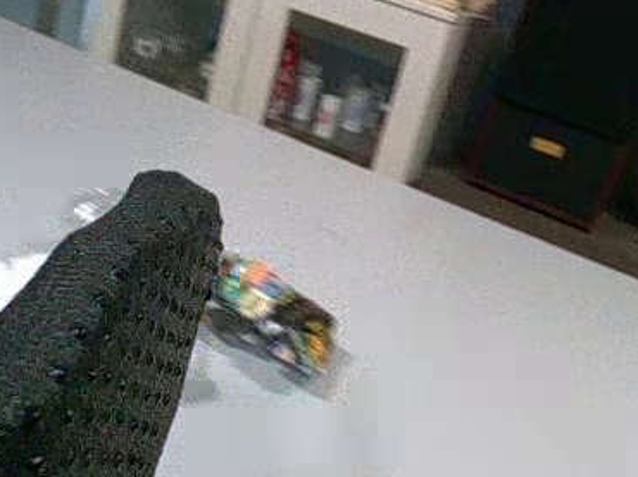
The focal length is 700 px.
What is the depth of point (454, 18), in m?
1.14
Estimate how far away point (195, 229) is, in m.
0.08
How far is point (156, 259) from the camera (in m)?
0.07
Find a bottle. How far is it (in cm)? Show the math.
Pixel: (311, 73)
Edges: (302, 123), (313, 64)
Apparent size = √((313 − 302)² + (123 − 64)²) = 60 px
True size ≈ 11.4 cm
Distance from the camera = focal length × true size / apparent size = 700 × 11.4 / 60 = 133.0 cm
